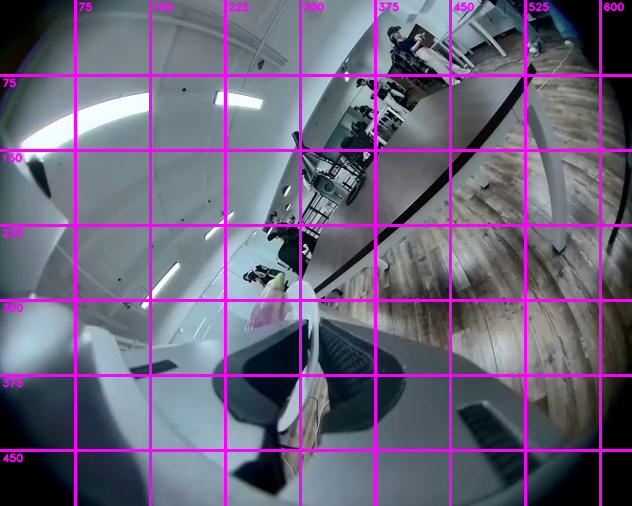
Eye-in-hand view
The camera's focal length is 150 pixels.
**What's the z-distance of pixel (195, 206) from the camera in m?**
That's 3.27 meters.

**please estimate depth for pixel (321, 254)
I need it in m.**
It's 0.83 meters away.

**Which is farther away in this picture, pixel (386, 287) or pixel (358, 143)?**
Pixel (358, 143) lies farther out.

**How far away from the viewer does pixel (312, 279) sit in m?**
Pixel (312, 279) sits about 0.71 meters away.

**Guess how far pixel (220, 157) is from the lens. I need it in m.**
It's roughly 3.02 meters from the lens.

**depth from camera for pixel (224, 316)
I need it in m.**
Roughly 3.52 meters.

